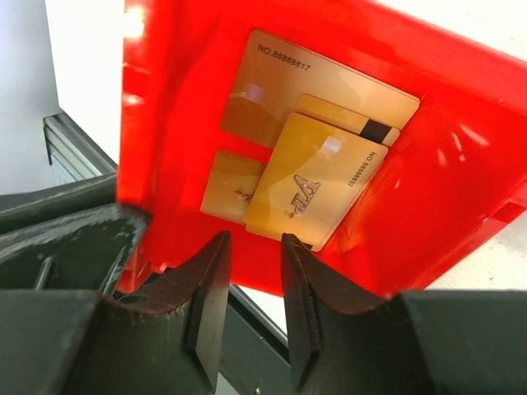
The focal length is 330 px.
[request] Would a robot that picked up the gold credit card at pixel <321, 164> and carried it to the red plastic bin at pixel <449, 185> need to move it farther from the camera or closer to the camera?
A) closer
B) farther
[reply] A)
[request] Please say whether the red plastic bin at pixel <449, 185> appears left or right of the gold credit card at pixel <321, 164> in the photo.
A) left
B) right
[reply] B)
